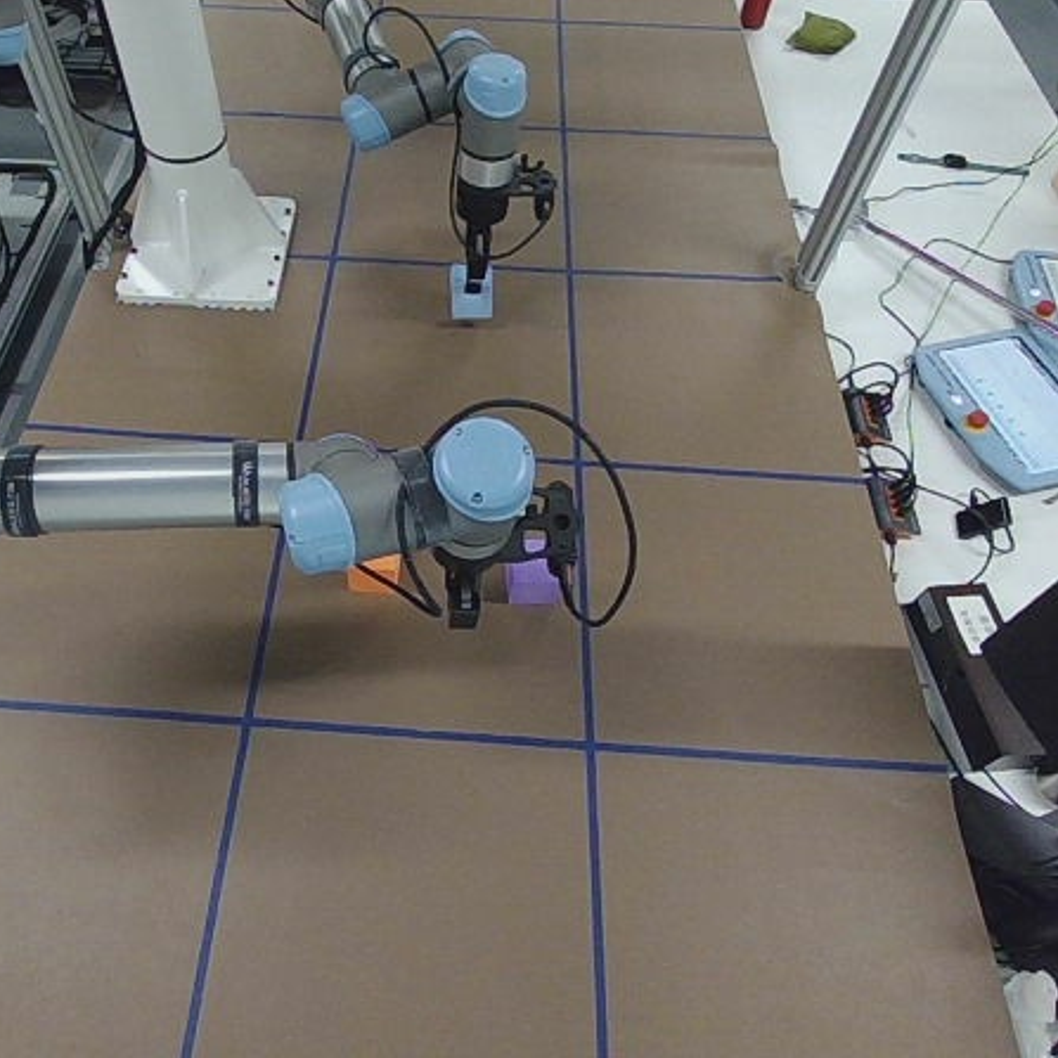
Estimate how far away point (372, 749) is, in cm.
100.2
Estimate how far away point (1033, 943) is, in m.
0.954
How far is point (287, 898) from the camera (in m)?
0.912
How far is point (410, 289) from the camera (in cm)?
143.7
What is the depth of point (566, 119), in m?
1.714
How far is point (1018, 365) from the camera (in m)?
1.456
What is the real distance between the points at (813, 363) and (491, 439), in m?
0.902
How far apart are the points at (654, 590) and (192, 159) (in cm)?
88.6
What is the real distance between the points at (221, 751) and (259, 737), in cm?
4.5
